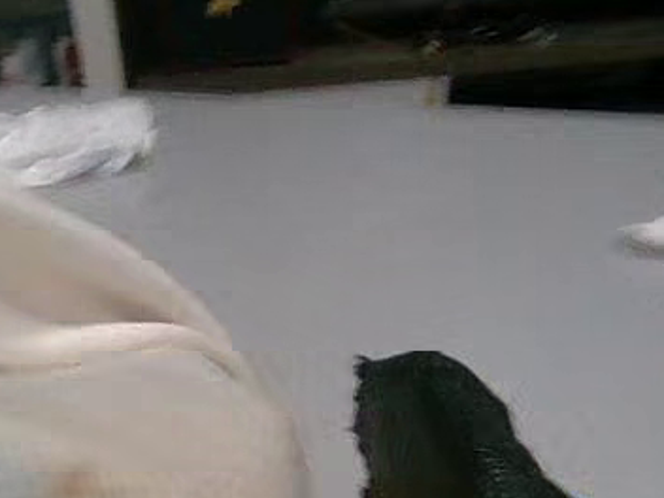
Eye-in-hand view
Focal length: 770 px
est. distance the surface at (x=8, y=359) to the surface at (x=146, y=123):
65.0cm
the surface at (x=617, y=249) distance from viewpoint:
44.8cm
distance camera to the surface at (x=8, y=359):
7.5cm
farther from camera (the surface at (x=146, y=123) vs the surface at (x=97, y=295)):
the surface at (x=146, y=123)
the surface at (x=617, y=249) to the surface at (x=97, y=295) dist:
40.1cm
